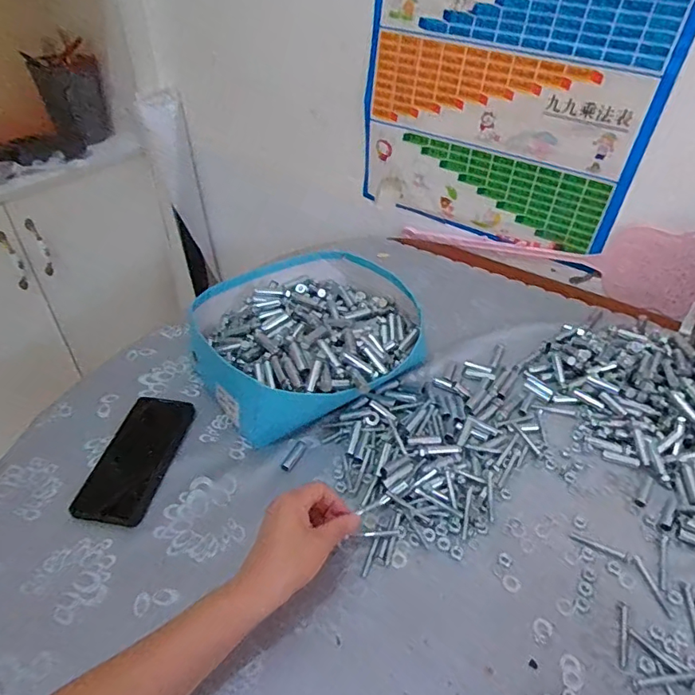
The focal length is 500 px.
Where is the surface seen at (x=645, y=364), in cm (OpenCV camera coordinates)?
(38.6, 2.2, 64.9)

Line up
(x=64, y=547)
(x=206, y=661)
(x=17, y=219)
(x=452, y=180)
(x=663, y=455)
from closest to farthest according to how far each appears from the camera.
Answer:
1. (x=206, y=661)
2. (x=64, y=547)
3. (x=663, y=455)
4. (x=452, y=180)
5. (x=17, y=219)

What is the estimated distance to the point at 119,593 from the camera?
47.2cm

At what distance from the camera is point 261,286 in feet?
2.412

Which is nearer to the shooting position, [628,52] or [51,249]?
[628,52]

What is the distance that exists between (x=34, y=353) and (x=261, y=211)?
0.726 m

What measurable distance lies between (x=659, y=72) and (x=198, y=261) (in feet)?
3.828

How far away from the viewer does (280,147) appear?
1.407 m

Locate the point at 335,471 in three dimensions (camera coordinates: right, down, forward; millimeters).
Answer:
(-13, 141, 571)

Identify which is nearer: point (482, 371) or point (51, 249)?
point (482, 371)

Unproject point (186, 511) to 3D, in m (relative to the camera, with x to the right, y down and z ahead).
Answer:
(-0.172, 0.174, 0.534)

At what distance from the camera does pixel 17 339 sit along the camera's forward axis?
1274 mm

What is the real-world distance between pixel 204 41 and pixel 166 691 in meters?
1.289

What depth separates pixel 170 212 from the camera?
133.8 centimetres

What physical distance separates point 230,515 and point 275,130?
1149mm

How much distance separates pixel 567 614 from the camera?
456 millimetres

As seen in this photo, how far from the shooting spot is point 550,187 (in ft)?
2.683

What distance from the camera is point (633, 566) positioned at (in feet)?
1.606

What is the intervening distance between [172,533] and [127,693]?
17.2 centimetres

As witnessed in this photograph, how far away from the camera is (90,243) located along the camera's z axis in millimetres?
1240

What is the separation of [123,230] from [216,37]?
519 mm

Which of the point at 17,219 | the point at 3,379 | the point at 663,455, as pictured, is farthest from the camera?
the point at 3,379

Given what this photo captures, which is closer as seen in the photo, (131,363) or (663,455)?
(663,455)
